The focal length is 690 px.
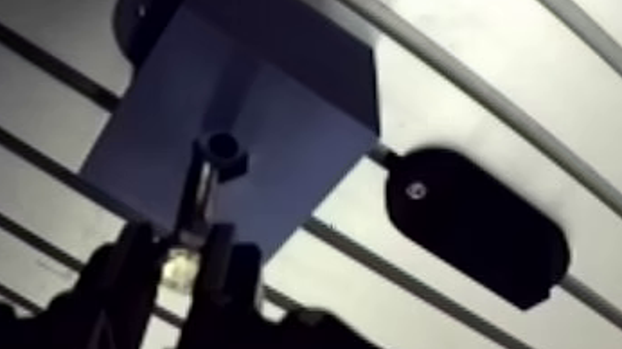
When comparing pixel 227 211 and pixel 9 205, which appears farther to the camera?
pixel 9 205

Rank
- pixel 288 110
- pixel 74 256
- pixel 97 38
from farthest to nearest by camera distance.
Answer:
pixel 74 256 → pixel 97 38 → pixel 288 110

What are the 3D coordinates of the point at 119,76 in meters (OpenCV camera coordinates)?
(-0.082, -0.042, 0.287)

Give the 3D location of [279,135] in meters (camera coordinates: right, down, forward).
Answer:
(-0.010, -0.012, 0.218)

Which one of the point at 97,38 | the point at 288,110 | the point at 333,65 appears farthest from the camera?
the point at 97,38

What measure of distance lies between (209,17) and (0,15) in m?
0.127

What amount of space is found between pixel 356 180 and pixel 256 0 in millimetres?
105

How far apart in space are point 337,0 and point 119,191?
4.36 inches

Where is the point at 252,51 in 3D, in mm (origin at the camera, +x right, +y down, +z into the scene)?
(-17, -37, 204)

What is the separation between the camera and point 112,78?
0.288 meters

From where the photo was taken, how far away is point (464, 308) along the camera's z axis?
35.8 centimetres

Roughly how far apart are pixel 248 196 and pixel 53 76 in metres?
0.122

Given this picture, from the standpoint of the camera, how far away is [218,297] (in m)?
0.136

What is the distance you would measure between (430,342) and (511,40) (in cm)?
17.5

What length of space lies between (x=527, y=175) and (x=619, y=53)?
0.228 ft

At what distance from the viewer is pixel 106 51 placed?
0.281 m

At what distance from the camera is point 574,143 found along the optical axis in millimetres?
291

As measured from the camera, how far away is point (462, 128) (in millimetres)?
291

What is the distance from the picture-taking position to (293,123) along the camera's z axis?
0.705ft

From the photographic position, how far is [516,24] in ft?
0.865

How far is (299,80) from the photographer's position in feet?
0.687

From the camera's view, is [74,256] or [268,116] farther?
[74,256]

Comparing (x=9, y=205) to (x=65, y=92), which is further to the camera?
(x=9, y=205)
